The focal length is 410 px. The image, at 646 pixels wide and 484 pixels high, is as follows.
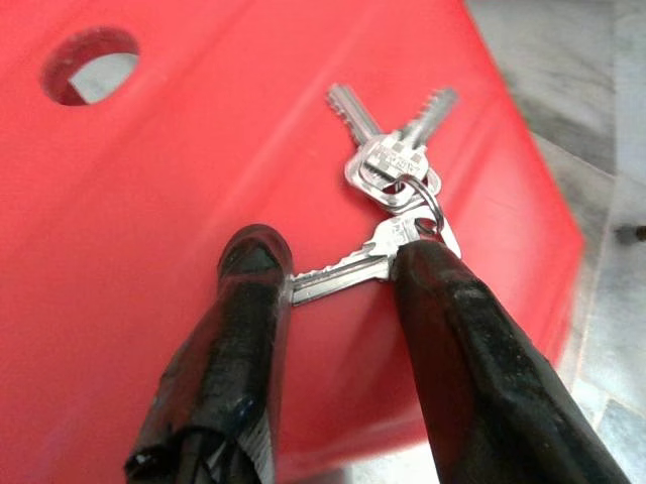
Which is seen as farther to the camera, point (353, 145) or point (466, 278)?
point (353, 145)

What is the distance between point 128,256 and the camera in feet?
0.348

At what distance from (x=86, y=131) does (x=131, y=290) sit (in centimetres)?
5.2

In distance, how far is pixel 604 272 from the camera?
56.5 centimetres

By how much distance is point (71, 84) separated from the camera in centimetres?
13.6

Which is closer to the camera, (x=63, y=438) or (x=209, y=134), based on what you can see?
(x=63, y=438)

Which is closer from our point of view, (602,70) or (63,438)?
(63,438)

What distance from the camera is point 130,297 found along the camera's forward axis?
10.2cm

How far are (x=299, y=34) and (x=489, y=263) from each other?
0.305 feet

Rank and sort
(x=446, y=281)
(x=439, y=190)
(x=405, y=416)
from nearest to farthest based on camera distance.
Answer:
(x=446, y=281), (x=405, y=416), (x=439, y=190)

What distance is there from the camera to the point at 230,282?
0.075m

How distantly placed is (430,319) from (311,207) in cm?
5.1

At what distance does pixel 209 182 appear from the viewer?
11.5cm

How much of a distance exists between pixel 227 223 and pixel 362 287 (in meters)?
0.040

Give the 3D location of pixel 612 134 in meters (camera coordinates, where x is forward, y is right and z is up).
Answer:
(0.639, 0.454, 0.158)

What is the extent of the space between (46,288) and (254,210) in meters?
0.055

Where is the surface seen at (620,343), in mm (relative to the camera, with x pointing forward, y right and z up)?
(531, 388, -140)

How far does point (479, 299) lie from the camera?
0.066 metres

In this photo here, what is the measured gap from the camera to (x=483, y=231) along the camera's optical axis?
0.372 feet

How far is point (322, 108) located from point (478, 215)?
0.056 metres

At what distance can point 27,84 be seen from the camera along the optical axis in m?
0.127

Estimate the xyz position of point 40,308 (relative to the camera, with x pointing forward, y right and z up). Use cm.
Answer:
(10.0, -6.9, -1.8)

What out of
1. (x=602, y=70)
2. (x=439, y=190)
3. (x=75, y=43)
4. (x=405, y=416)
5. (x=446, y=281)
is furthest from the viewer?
(x=602, y=70)
